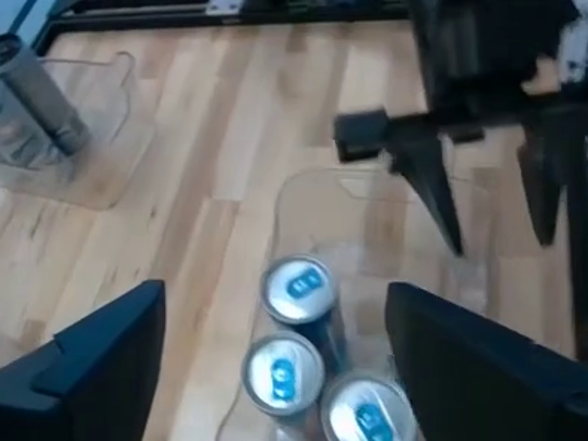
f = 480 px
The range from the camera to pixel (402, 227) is fifty centimetres.
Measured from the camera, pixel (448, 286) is forty-six centimetres away.
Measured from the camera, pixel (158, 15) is seventy-two centimetres away.
